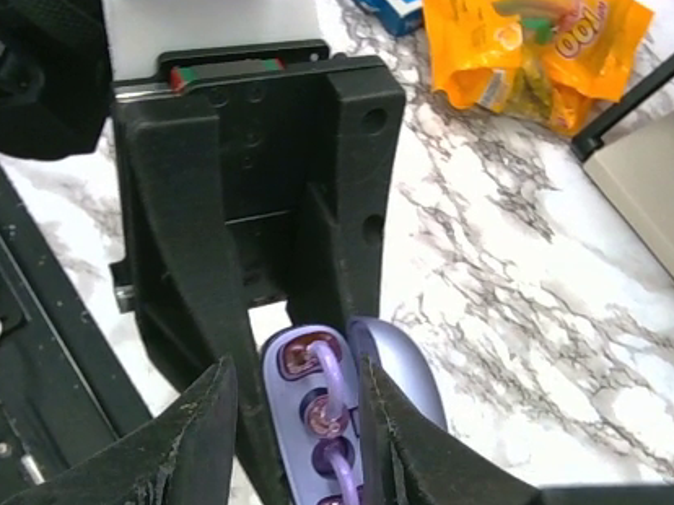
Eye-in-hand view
(1) What is the depth value of the case seen at (282, 373) (centimeters)? A rough figure will do.
Solution: 18 cm
(2) Measure the case seen at (282, 373) to pixel (485, 466), straight line. In centimeters, please. A rough figure will do.
Solution: 10 cm
(3) Let me know the depth of pixel (310, 479). In centimeters, please. A rough figure will do.
Solution: 18 cm
(4) Which one is closer to the lens, pixel (131, 409) or pixel (485, 466), in this image?
Solution: pixel (485, 466)
(5) How far off is pixel (645, 0) from whoever took this picture (centimeters)? A rough figure will do.
Solution: 72 cm
(6) Which is closer to where the photo was taken from, pixel (570, 237) or pixel (43, 404)?
Solution: pixel (43, 404)
(7) What's the range from the camera to pixel (435, 189) (centimeters)? A rough figure will do.
Solution: 61 cm
(8) I need the actual distance from pixel (43, 404) to pixel (435, 189), not the on-screen one. In centimeters, please. A rough figure will do.
Solution: 39 cm
